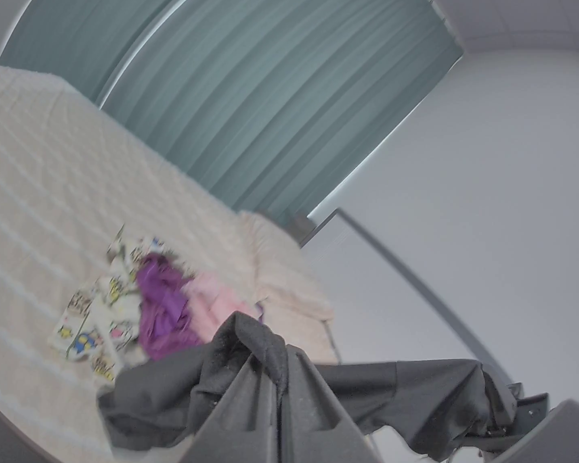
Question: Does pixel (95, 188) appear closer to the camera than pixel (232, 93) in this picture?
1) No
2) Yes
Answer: 2

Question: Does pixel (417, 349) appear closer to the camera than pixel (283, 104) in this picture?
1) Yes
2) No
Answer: 1

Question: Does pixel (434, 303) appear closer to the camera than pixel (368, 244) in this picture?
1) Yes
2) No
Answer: 1

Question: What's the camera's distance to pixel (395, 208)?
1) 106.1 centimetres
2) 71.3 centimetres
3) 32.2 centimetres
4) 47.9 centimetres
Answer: 1

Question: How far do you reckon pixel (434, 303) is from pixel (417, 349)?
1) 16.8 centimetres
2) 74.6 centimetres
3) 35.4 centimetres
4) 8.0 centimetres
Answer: 1

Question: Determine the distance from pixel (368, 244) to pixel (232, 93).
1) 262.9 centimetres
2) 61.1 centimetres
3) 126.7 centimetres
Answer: 3

